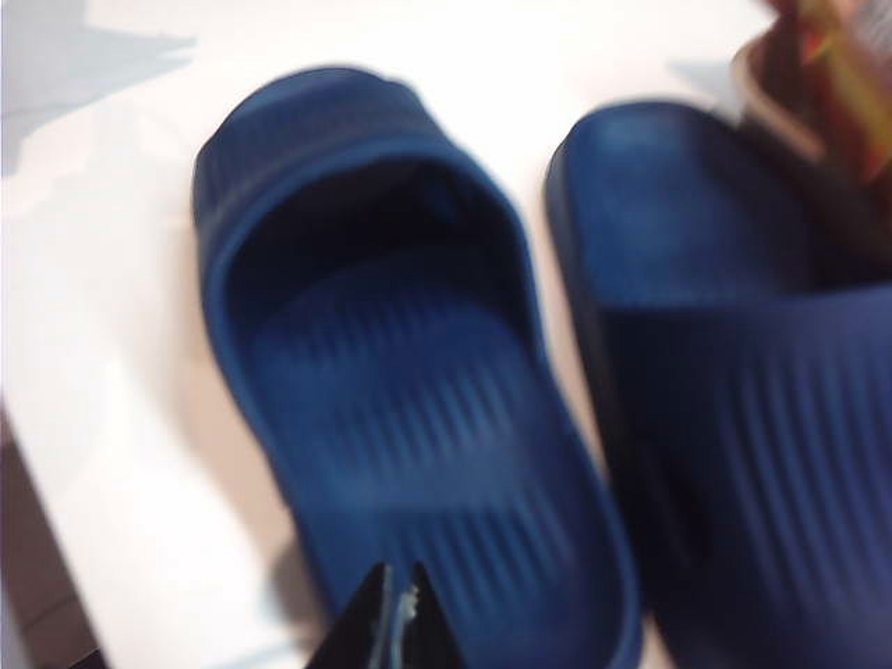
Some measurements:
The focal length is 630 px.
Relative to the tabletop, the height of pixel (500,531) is 21 mm.
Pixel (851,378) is 72 mm above the tabletop.
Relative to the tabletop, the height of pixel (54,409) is 0 mm.
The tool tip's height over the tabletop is 102 mm.
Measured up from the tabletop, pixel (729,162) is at 28 mm.
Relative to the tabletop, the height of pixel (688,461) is 44 mm.
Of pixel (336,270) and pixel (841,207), pixel (336,270) is lower.
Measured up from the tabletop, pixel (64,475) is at 0 mm.
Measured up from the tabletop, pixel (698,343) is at 62 mm.
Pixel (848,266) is 33 mm above the tabletop.
